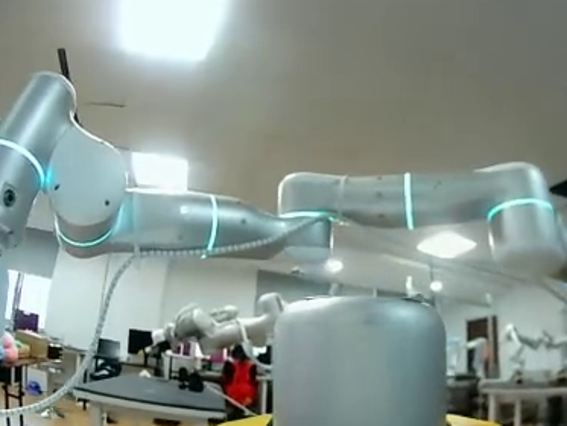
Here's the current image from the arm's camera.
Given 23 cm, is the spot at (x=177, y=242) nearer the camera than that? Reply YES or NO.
NO.
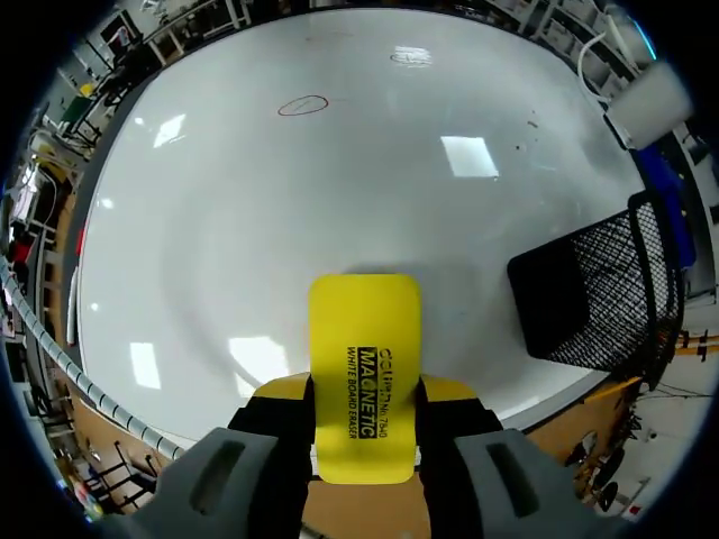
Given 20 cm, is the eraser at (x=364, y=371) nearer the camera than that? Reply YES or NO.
YES.
